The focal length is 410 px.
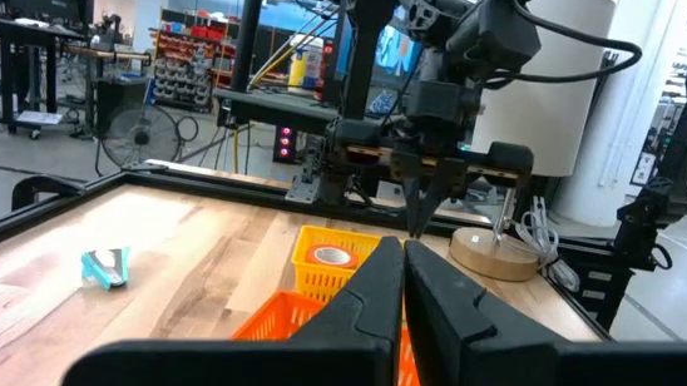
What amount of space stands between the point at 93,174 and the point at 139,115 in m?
0.587

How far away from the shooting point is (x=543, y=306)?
0.552 m

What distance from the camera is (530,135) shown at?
0.560 metres

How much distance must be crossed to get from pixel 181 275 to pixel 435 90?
1.163 ft

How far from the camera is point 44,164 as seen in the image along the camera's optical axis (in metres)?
3.137

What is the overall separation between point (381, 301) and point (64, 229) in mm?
595

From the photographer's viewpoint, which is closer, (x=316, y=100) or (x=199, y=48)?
(x=316, y=100)

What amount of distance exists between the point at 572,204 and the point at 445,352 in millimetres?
4270

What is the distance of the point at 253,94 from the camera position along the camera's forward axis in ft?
3.741

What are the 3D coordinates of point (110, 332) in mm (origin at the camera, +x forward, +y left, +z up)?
(375, 208, -125)

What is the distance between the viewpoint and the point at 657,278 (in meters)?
3.019

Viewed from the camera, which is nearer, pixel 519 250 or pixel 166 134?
pixel 519 250

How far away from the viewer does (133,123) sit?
3.327 metres

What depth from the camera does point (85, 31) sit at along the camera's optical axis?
3668 mm

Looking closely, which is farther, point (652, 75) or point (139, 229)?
point (652, 75)

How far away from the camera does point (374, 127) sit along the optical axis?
403 mm

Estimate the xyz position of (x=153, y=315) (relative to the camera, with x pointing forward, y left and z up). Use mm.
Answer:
(408, 185, -119)
